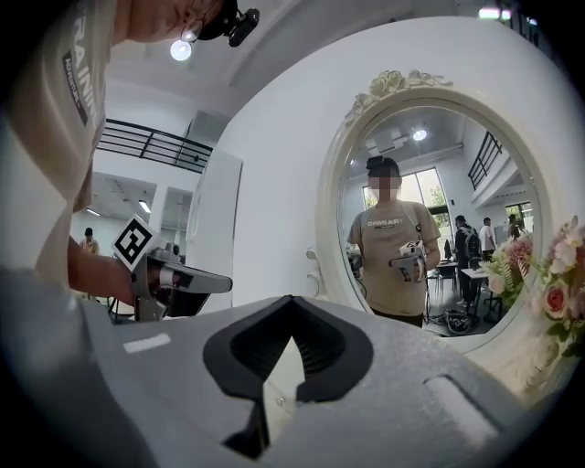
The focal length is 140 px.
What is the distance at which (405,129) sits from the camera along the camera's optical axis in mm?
237

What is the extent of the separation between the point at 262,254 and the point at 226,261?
0.398 m

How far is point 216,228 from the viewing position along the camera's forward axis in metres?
0.831

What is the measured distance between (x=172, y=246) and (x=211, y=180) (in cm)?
82.9

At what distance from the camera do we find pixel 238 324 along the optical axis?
6.2 cm

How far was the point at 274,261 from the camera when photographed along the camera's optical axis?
538 millimetres

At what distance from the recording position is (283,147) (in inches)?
23.11

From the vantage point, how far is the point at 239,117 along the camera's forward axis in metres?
1.486

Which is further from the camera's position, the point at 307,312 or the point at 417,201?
the point at 417,201

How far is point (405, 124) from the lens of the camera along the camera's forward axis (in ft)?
0.770

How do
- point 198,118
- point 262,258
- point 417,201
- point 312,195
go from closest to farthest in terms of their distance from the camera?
point 417,201 < point 312,195 < point 262,258 < point 198,118

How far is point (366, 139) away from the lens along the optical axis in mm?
299

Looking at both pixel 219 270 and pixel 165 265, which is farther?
pixel 219 270

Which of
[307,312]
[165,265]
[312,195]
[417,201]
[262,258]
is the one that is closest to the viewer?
[307,312]

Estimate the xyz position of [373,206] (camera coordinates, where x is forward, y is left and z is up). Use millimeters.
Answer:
(299, -190, 63)

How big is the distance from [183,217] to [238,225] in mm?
3537

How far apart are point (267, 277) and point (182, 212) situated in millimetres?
3978

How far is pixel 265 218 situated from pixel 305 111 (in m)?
0.527

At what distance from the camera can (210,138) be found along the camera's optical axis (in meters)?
3.384

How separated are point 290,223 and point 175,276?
38.5 centimetres

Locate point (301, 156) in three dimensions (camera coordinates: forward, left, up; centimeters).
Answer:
(48.5, -3.0, 28.7)

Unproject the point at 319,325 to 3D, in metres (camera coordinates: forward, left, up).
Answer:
(0.073, -0.016, -0.056)

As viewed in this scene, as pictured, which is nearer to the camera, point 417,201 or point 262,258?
point 417,201
